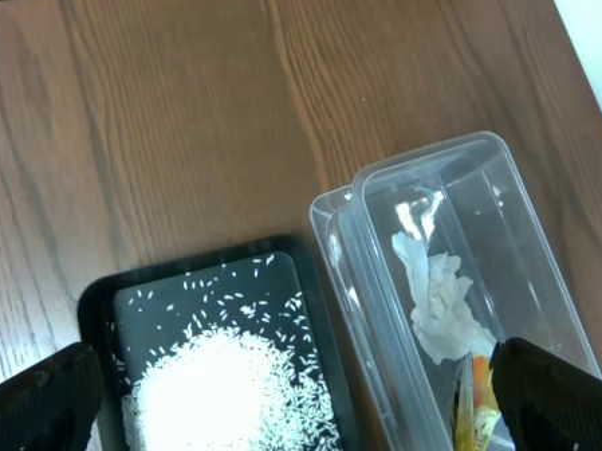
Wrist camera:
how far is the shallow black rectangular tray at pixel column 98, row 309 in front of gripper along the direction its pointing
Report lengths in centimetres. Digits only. 21.4
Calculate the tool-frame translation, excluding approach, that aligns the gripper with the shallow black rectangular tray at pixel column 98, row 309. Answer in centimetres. left by 16.1 and down by 15.8
